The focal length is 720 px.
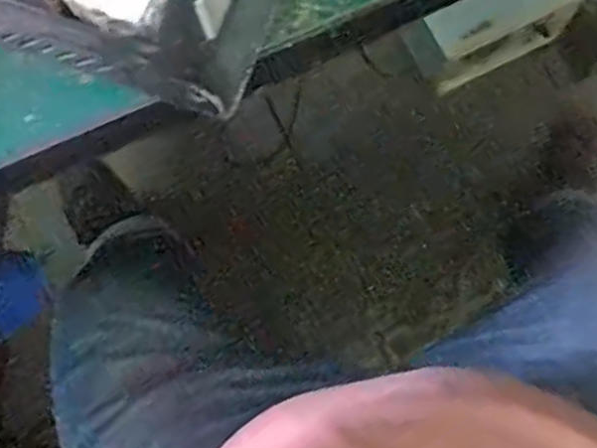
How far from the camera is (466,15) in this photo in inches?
44.98

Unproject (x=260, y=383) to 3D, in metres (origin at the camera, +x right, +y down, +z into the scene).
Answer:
(-0.032, 0.128, 0.611)

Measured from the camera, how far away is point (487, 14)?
3.683ft

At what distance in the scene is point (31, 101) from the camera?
37.9 cm

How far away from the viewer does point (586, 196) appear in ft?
2.14

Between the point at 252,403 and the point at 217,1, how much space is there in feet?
1.21

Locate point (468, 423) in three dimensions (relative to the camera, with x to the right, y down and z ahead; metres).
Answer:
(0.087, 0.100, 0.383)

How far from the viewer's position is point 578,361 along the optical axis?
58.4 cm

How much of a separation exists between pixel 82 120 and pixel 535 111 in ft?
1.90

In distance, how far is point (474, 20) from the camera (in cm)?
114.0

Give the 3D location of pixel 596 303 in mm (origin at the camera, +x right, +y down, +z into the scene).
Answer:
(247, 63, 609)

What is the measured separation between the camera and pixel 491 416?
38.7 centimetres

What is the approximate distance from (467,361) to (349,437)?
257 mm

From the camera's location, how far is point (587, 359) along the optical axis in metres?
0.58

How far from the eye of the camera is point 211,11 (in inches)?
12.74

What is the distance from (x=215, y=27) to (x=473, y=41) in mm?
921

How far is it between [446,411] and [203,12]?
0.790 feet
